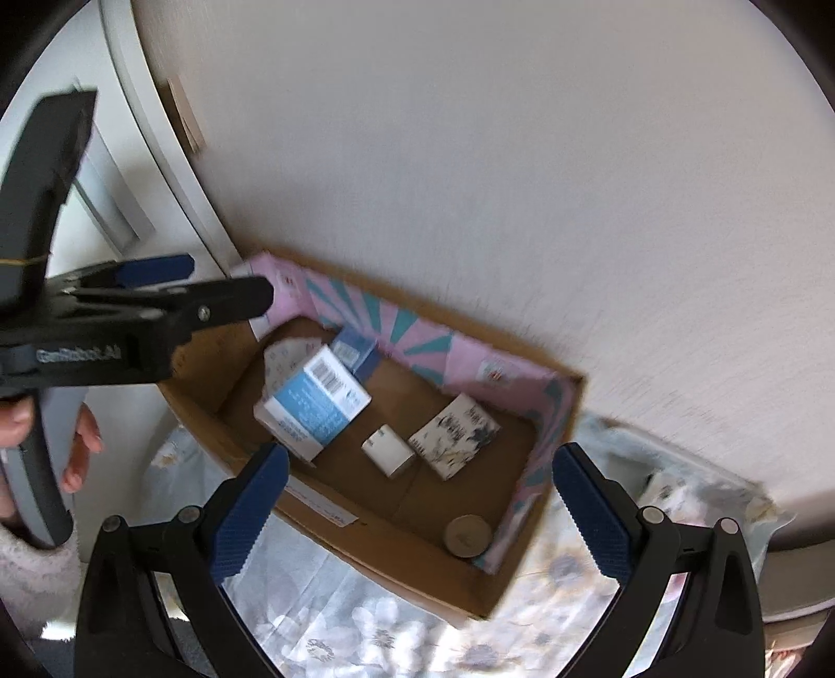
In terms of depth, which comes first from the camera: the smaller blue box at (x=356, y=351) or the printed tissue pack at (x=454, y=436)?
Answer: Pretty sure it's the printed tissue pack.
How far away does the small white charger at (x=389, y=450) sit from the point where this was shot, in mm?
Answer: 256 mm from the camera.
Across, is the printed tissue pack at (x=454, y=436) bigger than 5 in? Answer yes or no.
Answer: no
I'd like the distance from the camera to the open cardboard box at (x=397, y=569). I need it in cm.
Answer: It's about 15.7 cm away.
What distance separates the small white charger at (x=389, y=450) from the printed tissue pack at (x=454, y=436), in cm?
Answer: Just about 5.5 cm.
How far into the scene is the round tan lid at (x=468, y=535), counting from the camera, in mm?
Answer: Close to 227 mm.
